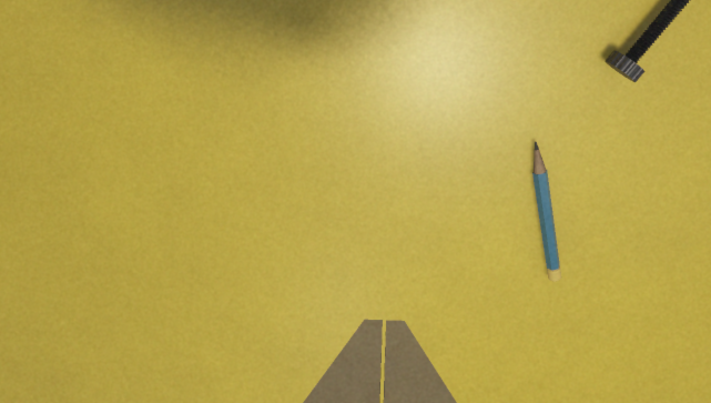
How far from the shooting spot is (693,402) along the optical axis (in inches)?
14.02

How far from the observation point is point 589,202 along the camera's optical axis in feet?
0.924

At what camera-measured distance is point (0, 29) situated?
258mm

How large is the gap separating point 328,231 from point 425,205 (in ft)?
0.210

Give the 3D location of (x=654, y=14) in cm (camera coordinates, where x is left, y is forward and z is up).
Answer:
(-15.3, 23.2, 9.5)

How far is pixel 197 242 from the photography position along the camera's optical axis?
1.020 ft

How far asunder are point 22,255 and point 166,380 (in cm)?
13.5

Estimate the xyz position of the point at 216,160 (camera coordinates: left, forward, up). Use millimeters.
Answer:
(81, 284, 24)

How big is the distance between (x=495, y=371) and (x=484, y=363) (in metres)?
0.013

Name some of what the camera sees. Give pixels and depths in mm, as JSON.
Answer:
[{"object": "bolt", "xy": [652, 32], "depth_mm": 225}, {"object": "pencil", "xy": [546, 215], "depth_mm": 278}]

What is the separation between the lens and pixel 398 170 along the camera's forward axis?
11.00 inches

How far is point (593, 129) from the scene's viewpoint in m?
0.261

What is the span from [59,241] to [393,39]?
24.9 cm

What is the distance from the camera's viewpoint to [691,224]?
284 mm

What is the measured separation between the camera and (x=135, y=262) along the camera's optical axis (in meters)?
0.321
